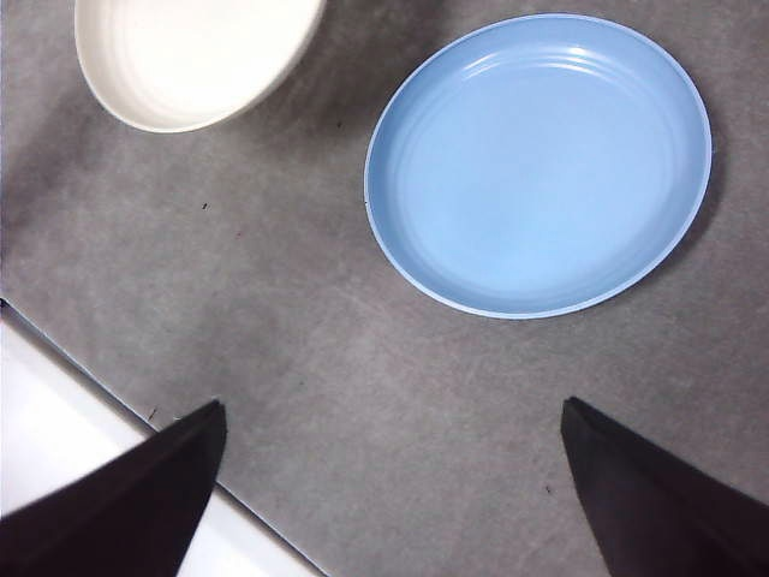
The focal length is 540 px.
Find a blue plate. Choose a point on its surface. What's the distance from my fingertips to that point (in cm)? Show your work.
Where the fingertips would meet: at (398, 417), depth: about 12.3 cm
Blue plate: at (538, 162), depth: about 34.0 cm
Ahead = object depth - fingertip depth = 34.0 - 12.3 = 21.7 cm
Right of the fingertips: about 9.0 cm
Down from the fingertips: about -10.7 cm
Straight-line distance = sqrt(ahead^2 + right^2 + down^2) = sqrt(21.7^2 + 9.0^2 + (-10.7)^2) = 25.8 cm
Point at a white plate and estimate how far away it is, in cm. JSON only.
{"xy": [186, 54], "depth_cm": 38.4}
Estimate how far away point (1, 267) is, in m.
0.47
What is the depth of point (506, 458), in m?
0.30
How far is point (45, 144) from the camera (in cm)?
49.7
